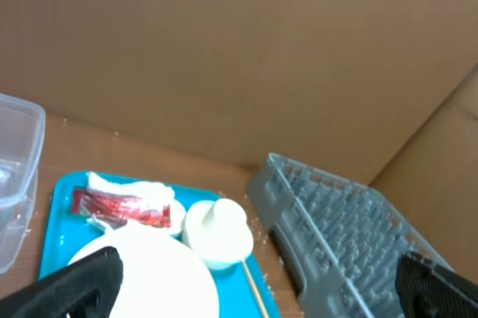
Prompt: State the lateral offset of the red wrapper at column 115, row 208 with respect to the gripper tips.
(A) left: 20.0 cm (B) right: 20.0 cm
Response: A

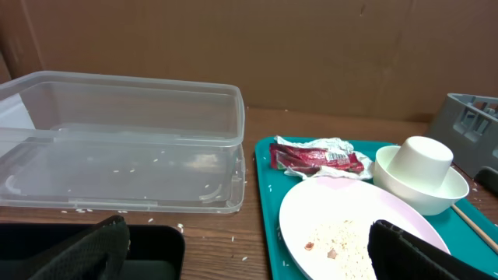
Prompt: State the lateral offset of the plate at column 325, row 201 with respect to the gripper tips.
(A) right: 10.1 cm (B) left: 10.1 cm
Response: A

